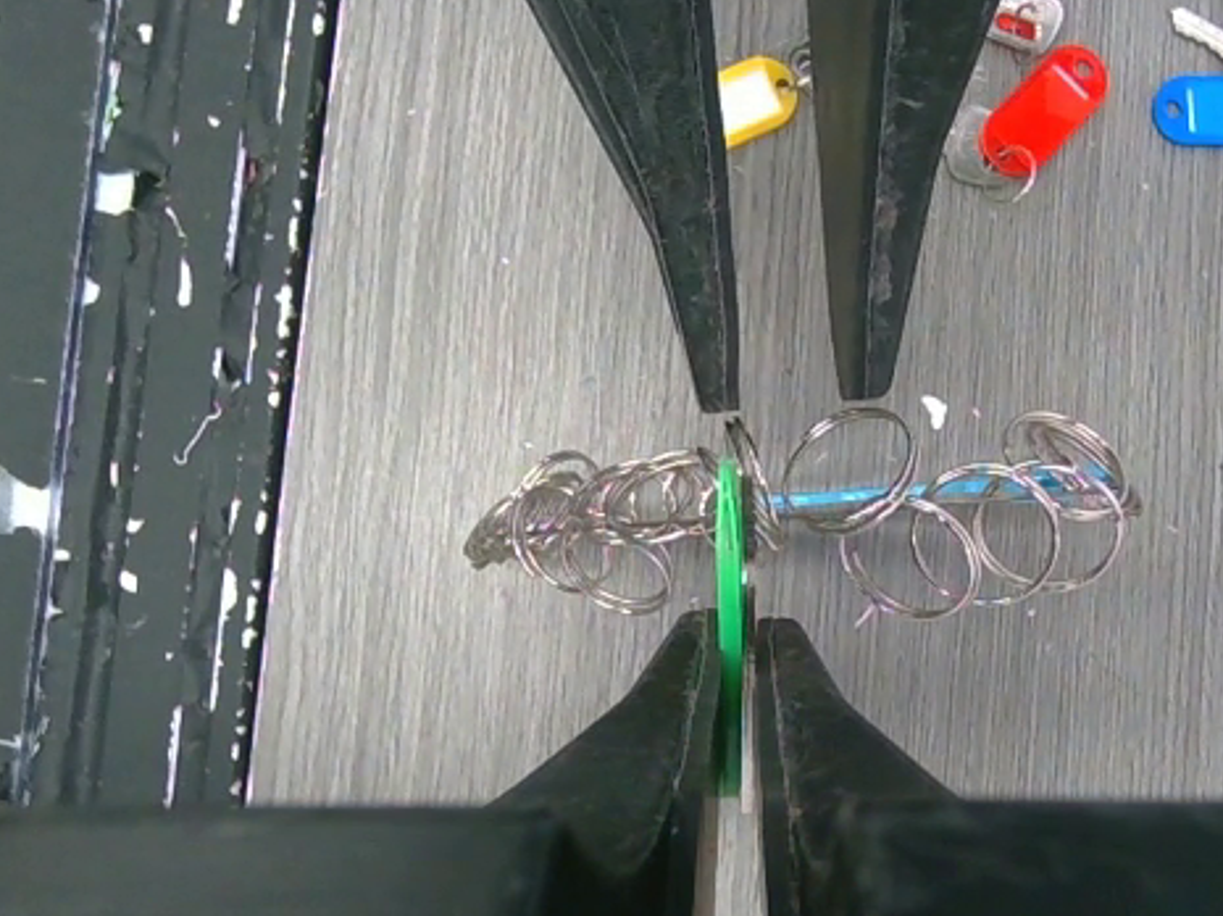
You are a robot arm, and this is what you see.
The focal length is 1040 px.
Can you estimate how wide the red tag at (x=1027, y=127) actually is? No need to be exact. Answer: 0.02 m
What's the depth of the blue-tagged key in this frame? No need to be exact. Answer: 0.32 m
